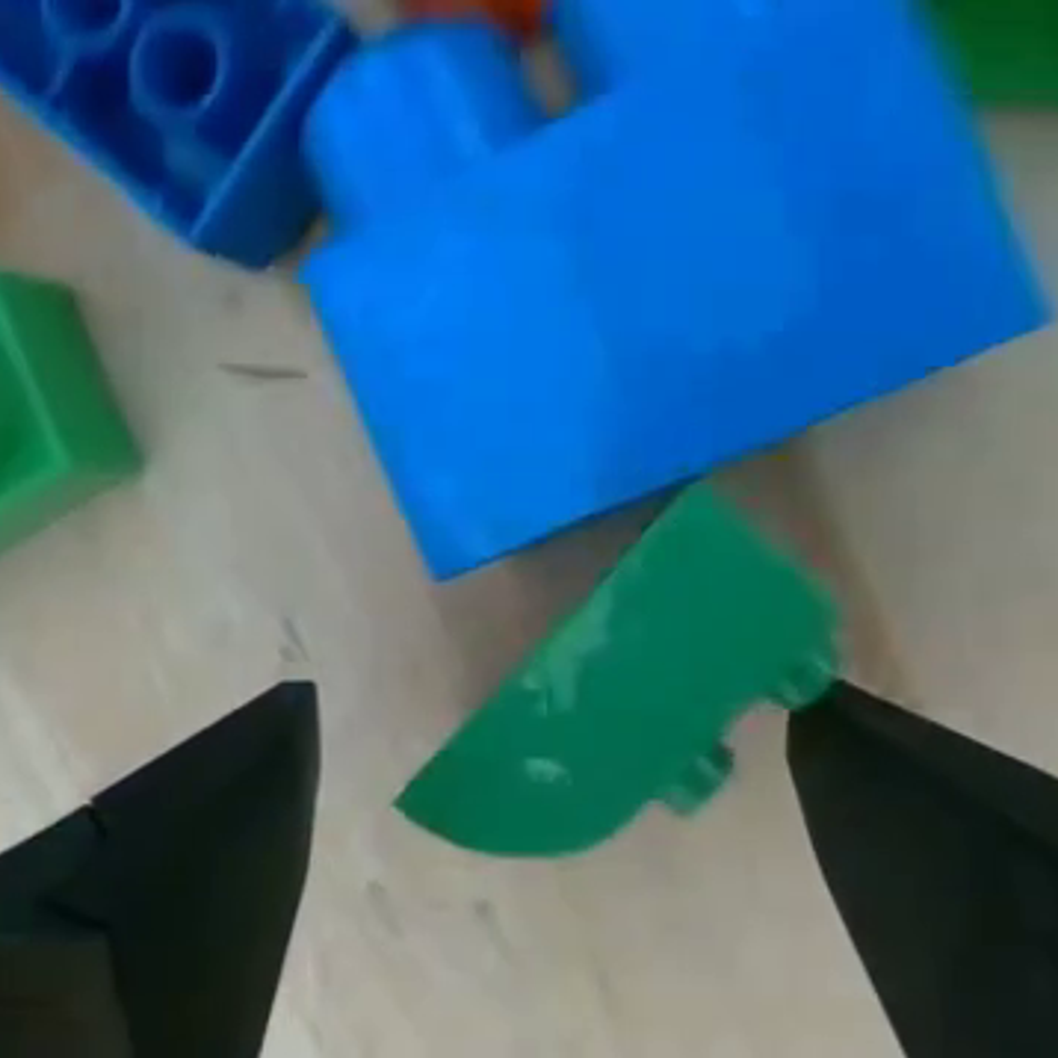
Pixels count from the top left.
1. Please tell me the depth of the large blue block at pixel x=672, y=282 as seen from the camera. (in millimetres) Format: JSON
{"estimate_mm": 99}
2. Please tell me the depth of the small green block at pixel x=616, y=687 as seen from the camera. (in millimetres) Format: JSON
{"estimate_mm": 106}
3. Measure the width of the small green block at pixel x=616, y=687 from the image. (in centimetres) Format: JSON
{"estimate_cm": 2.6}
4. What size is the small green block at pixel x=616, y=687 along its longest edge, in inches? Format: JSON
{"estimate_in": 1.8}
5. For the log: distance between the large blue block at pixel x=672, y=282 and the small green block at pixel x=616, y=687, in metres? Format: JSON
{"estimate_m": 0.044}
